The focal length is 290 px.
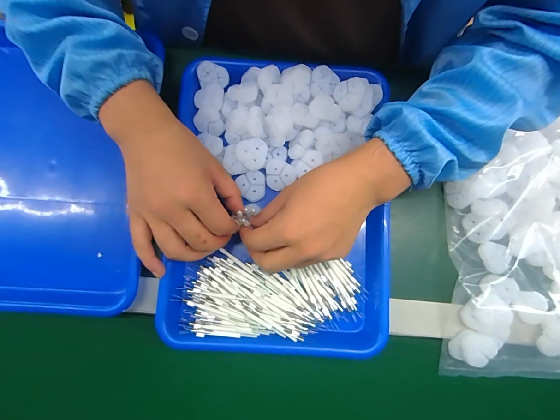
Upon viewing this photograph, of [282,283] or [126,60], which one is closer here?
[126,60]

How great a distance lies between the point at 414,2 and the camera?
248 mm

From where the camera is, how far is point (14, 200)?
34.6cm

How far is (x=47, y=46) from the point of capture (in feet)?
0.851

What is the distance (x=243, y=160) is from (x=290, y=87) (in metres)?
0.101

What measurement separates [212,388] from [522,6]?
2.865ft

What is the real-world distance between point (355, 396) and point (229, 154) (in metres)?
0.730

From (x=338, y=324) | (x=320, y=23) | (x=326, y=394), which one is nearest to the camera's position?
(x=320, y=23)

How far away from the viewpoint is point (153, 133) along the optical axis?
0.265 metres

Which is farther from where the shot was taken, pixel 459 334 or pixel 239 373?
pixel 239 373

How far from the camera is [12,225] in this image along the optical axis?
1.118 ft

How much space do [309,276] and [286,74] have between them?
237mm

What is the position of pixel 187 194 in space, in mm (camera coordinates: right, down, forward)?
(-83, -14, 259)

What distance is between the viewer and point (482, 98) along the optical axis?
24.6cm

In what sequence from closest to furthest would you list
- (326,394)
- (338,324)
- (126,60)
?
(126,60)
(338,324)
(326,394)

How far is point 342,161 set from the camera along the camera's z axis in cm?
28.0

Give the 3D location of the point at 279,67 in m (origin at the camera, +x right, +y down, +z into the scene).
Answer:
(-0.001, -0.169, 0.347)

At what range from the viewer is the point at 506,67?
0.790 feet

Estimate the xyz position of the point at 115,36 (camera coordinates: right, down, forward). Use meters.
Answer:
(-0.147, -0.155, 0.260)

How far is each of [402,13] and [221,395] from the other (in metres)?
0.836

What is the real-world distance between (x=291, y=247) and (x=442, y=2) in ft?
0.801

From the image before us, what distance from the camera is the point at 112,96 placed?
264mm
